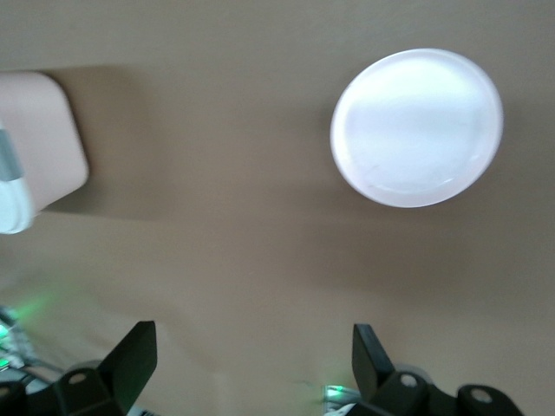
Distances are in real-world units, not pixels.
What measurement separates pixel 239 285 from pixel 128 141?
0.990 feet

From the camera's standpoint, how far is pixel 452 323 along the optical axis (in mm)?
488

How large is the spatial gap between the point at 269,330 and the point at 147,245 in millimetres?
272

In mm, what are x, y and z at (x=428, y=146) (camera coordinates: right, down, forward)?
(179, -76, 400)

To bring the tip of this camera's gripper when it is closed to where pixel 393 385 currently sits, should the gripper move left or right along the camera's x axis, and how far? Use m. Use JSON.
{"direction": "right", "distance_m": 0.046}

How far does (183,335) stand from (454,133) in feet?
2.017

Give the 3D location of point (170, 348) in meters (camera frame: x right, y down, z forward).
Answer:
(-0.237, 0.303, 0.725)

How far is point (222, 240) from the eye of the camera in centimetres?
55.8

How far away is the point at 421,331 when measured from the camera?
1.673 ft

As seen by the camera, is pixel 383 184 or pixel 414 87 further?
pixel 383 184

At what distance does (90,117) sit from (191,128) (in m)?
0.185

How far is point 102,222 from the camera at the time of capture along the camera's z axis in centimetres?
62.9

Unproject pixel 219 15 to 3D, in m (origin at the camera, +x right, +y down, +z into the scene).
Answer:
(-0.075, -0.244, 0.417)

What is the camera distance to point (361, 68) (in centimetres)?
39.2

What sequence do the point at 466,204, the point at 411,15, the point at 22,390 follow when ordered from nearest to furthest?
the point at 22,390, the point at 411,15, the point at 466,204

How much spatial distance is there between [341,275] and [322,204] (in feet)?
0.392

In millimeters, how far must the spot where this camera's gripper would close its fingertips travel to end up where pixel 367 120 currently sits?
320

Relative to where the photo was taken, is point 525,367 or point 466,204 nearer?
point 466,204

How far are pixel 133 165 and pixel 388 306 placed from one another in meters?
0.464

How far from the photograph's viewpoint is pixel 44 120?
1.622 ft

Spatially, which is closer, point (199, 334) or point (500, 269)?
point (500, 269)

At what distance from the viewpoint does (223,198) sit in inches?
20.67

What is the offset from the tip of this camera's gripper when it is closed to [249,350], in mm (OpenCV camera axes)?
(-48, 214, 483)

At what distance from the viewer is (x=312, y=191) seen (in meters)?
0.474

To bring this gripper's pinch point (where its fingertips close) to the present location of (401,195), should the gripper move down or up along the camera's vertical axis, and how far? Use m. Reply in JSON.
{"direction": "up", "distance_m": 0.078}

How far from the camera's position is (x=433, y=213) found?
0.435m

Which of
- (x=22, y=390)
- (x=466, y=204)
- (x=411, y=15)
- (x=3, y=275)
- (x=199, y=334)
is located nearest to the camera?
(x=22, y=390)
